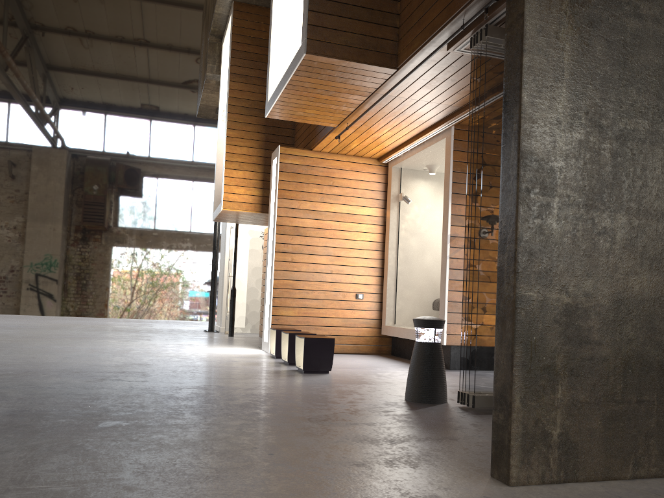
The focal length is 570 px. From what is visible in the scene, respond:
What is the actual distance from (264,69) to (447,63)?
16.8 feet

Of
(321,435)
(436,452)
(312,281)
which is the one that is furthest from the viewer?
(312,281)

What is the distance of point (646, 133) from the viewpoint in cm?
280

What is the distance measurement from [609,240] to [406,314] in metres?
6.22

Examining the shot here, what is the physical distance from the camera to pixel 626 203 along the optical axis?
2.75m

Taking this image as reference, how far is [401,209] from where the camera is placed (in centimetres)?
891

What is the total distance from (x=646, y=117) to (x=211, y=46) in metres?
9.95

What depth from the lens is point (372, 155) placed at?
28.9 feet

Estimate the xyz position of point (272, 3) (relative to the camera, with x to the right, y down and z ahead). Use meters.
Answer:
(-0.75, -3.44, 7.20)

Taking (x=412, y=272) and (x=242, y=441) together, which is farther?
(x=412, y=272)

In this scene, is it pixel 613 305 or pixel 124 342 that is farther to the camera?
pixel 124 342

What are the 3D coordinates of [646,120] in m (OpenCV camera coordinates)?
(1.53, -0.76, 2.80)

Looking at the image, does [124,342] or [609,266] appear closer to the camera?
[609,266]

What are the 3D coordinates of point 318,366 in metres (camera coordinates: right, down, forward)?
(-0.14, 0.96, 6.21)

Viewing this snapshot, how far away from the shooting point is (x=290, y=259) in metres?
8.55

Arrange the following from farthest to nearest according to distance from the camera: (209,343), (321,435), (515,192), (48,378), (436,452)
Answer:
(209,343) → (48,378) → (321,435) → (436,452) → (515,192)

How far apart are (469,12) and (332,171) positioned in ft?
14.7

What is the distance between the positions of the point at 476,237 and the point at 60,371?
4.05 metres

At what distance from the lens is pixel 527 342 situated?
8.41 ft

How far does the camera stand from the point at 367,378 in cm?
602

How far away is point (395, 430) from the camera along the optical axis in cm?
356

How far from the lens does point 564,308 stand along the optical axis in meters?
2.63

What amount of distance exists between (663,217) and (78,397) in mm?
3893
